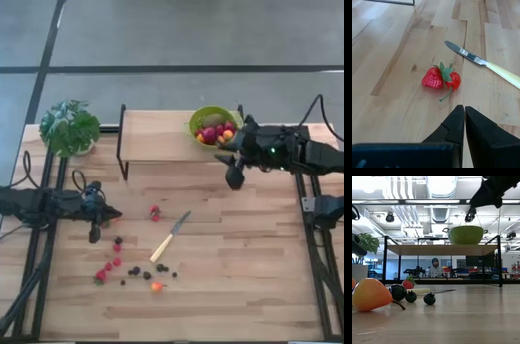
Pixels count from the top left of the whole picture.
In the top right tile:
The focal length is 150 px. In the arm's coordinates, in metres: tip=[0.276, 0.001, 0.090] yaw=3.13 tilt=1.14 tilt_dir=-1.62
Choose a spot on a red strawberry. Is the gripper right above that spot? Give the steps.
Red strawberry: at (432, 78)
Spot straight below the gripper: (454, 157)
Gap right in the picture ≈ -0.033 m
Gap up in the picture ≈ 0.101 m
Picture right, in the arm's axes = (cos(yaw), sin(yaw)) = (cos(3.13), sin(3.13)) = (-1.000, 0.012)
Picture up, in the arm's axes = (-sin(yaw), cos(yaw)) = (-0.012, -1.000)
Move = gap right * picture right + gap up * picture up = -0.033 * (-1.000, 0.012) + 0.101 * (-0.012, -1.000) = (0.032, -0.101) m
New position = tip + move = (0.276, 0.001) + (0.032, -0.101) = (0.308, -0.100) m
Length of the move = sqrt(0.032^2 + (-0.101)^2) = 0.106 m
Lined up (within 0.02 m)? 0.106 >= 0.02, so no
